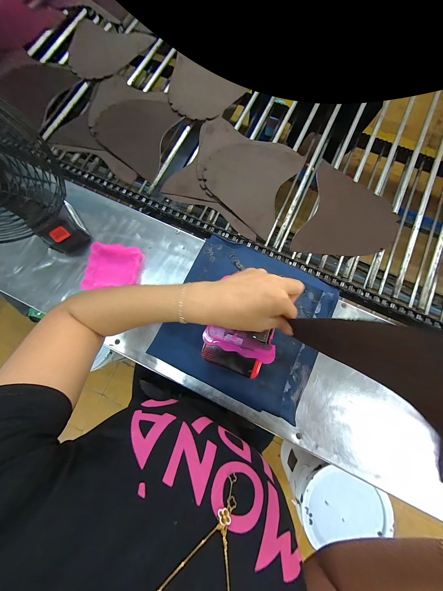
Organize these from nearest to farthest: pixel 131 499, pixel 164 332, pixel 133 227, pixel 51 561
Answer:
pixel 51 561 < pixel 131 499 < pixel 164 332 < pixel 133 227

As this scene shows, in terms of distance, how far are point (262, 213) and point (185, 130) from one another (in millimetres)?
320

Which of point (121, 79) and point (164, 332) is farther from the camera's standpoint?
point (121, 79)

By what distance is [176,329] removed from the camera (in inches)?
16.71

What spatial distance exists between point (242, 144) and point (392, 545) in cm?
76.9

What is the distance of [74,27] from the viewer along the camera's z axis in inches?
24.99

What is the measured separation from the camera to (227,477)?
0.208 metres

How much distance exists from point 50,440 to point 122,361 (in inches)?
43.02

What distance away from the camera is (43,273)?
45.6 centimetres

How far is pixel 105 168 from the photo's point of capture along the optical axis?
1.723ft

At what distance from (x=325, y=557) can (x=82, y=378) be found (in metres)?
0.409

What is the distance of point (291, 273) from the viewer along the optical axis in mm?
448

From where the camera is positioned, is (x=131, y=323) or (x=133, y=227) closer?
(x=131, y=323)

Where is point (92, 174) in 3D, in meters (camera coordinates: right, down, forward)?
(-0.332, -0.312, 0.527)

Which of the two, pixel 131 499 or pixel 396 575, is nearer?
pixel 131 499

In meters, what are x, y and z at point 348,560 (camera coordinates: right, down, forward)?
(0.164, 0.342, 0.263)

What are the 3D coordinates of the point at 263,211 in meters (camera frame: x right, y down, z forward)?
(0.100, -0.204, 0.492)

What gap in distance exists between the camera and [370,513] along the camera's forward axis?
67.9 centimetres

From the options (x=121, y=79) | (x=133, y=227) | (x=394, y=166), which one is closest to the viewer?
(x=133, y=227)

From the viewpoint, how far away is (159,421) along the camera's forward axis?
0.742 feet

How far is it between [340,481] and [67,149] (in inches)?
51.98

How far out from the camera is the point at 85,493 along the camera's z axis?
0.149 m

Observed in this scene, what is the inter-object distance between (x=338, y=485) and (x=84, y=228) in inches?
43.00
